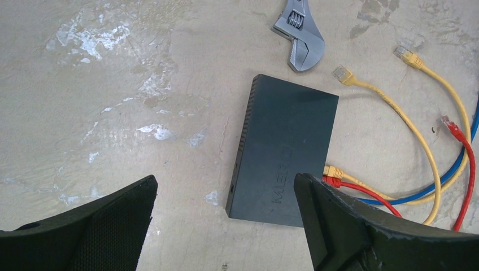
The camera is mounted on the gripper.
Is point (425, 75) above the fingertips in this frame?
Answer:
Yes
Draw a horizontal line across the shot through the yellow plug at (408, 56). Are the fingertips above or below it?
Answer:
Below
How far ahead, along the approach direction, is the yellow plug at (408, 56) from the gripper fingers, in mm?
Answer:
213 millimeters
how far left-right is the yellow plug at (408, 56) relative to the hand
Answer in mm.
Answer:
Right: 229 millimeters
